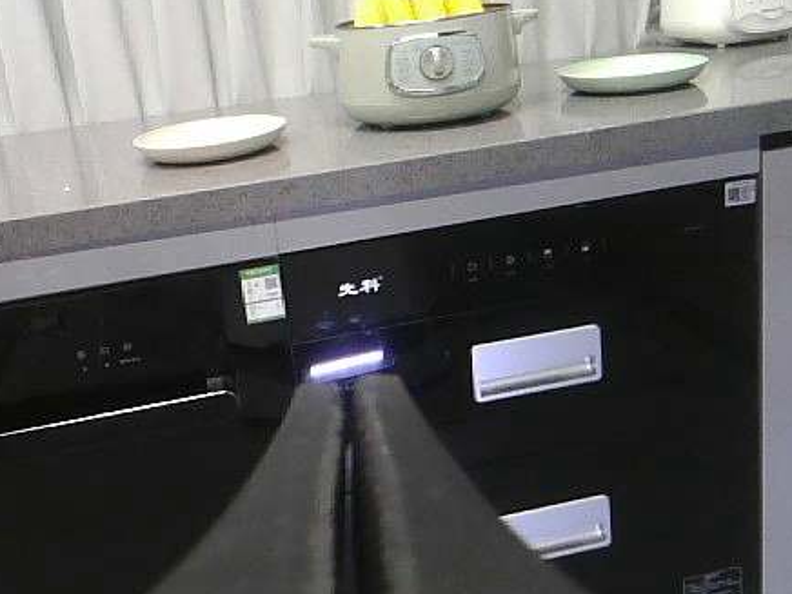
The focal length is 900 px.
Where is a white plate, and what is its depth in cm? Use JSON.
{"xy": [166, 144], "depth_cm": 119.2}
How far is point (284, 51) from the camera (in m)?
1.596
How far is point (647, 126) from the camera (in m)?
1.036
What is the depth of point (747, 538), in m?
1.236
